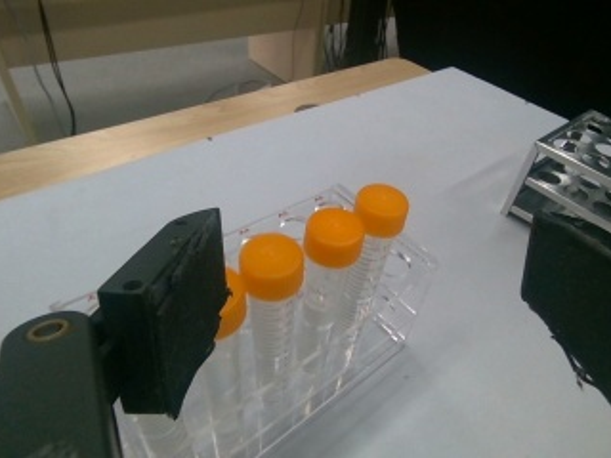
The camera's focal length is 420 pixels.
| the perforated metal rack at [604, 172] camera depth (inches) | 11 |
| the orange cap at [272, 256] distance from viewpoint (inches) | 5 |
